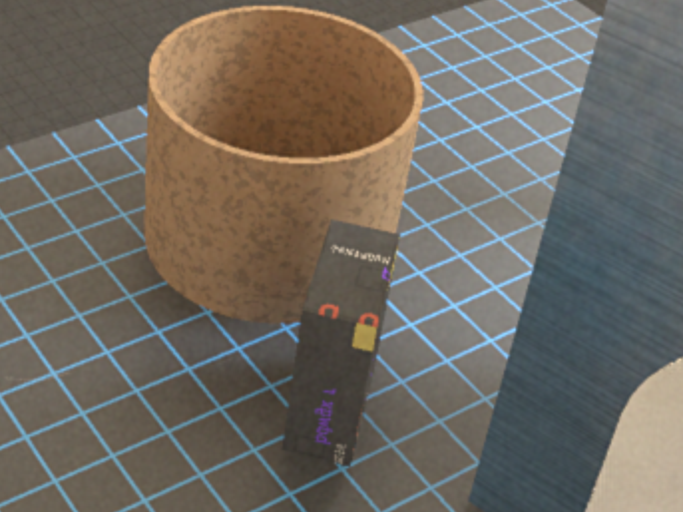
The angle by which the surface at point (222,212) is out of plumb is 0°.
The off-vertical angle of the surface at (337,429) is 0°.
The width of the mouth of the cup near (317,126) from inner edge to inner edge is 0.074m.
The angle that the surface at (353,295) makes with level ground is 0°.
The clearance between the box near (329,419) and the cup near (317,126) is 0.014m.
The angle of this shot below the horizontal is 41°.
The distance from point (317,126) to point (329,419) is 0.122m.
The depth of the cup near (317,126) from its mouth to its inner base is 0.056m.
